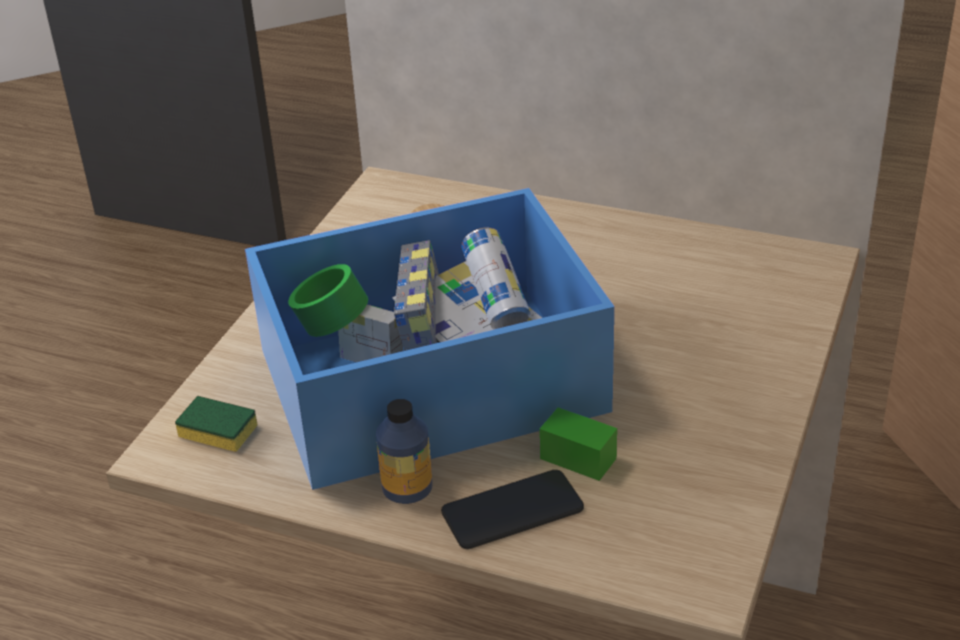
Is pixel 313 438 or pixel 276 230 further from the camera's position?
pixel 276 230

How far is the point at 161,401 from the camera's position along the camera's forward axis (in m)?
3.067

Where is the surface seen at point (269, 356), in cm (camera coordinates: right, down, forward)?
(-28.1, 4.9, 187.9)

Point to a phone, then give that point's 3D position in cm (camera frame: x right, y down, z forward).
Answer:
(511, 509), at (3.8, 22.6, 168.2)

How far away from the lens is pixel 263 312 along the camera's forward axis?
181.8 cm

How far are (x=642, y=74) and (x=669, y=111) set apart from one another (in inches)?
2.73

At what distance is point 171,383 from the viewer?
3115 millimetres

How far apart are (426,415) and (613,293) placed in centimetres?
43.4

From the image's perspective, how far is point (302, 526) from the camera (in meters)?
1.692

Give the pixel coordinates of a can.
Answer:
(495, 278)

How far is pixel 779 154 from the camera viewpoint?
206.2cm

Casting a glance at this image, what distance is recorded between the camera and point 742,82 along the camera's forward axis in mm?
2017

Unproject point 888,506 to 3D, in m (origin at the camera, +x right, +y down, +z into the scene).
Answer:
(0.788, 0.360, 2.721)

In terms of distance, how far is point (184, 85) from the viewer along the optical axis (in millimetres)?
3321

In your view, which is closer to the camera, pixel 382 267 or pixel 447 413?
pixel 447 413

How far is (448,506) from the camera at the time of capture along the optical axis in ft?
5.545

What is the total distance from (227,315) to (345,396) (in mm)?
1702

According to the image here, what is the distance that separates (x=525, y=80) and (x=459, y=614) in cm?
98.8

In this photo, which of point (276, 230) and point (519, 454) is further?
point (276, 230)
